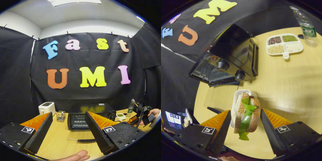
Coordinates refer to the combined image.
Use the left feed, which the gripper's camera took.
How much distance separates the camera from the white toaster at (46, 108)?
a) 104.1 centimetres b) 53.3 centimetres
b
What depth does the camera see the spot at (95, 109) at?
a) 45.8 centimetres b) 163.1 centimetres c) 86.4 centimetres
a
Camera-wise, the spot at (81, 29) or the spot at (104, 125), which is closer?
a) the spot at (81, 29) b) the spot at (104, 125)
b
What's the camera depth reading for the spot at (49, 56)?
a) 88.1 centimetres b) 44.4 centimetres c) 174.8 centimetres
a
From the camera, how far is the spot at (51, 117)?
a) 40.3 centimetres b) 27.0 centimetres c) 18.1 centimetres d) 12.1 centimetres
d
